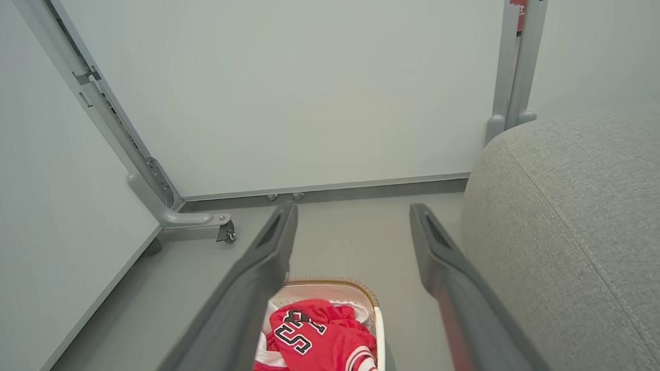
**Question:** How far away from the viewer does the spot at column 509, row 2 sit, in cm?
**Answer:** 55.4

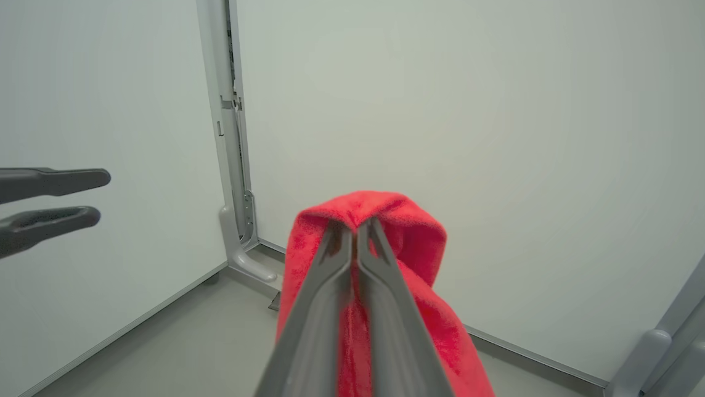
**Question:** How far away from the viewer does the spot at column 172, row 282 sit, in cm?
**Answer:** 70.4

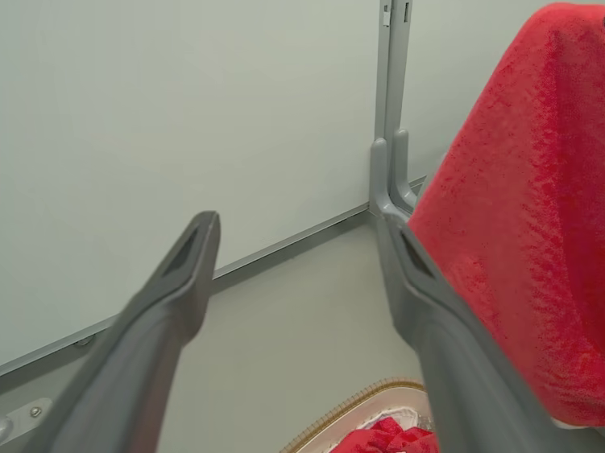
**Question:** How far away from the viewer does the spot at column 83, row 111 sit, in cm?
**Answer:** 52.3

